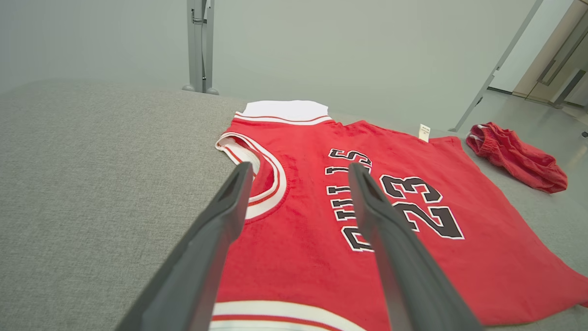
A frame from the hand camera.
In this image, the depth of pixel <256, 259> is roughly 19.1 cm.
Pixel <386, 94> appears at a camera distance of 80.5 cm.
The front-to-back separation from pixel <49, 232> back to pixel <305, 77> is 55.4 cm.
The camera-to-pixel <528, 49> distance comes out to 269.0 cm.
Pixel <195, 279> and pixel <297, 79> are 73.5 cm apart.
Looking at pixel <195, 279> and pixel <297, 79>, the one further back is pixel <297, 79>.
